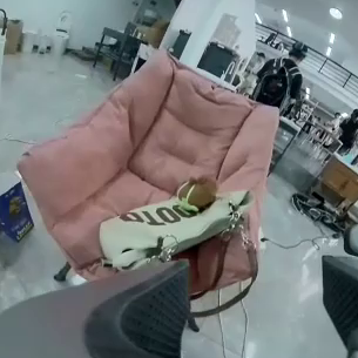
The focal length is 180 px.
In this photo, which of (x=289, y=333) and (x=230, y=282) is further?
(x=289, y=333)

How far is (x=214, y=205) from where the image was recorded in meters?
0.43

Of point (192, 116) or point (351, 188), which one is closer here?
point (192, 116)

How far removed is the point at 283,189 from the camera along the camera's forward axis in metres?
1.95

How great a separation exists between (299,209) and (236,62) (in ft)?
8.20

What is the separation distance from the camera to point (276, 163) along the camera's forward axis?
2.25 meters

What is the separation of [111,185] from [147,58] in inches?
106.36

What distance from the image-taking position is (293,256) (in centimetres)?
109.6

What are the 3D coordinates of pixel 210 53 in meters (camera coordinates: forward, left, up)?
(2.543, -0.365, 2.047)

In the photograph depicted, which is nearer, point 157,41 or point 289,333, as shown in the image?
point 289,333

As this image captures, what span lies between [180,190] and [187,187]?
0.98 inches

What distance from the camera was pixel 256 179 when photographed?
0.55 m

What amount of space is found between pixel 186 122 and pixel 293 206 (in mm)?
1661

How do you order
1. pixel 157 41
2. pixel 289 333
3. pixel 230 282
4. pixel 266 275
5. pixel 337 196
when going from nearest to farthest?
pixel 230 282 < pixel 289 333 < pixel 266 275 < pixel 337 196 < pixel 157 41

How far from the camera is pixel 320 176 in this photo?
1786mm

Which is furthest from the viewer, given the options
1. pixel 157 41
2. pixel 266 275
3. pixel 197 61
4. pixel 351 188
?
pixel 157 41

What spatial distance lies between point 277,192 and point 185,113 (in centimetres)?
165.8

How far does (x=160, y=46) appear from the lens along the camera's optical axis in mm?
2965

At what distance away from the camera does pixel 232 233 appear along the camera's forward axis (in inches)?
15.30

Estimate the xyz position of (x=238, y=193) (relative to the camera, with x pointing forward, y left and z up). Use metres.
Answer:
(0.426, -0.146, -0.036)

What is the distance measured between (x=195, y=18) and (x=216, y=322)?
4067 millimetres

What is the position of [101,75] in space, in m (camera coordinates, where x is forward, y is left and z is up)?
(3.191, 1.557, 1.847)

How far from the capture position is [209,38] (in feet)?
8.02
